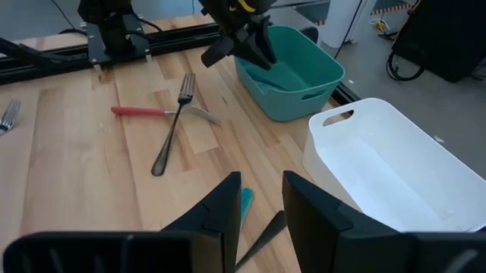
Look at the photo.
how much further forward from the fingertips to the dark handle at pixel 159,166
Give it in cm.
23 centimetres forward.
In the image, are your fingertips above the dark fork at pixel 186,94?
No.
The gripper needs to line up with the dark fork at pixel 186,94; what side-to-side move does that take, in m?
Close to 0.11 metres to the left.
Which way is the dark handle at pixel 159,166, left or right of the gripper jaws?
The dark handle at pixel 159,166? left.
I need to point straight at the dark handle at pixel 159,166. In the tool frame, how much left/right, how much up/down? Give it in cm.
Go 13 centimetres to the left and 11 centimetres down.
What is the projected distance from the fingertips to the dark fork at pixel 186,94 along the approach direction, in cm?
Around 37 centimetres to go.
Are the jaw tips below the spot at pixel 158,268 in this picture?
No.
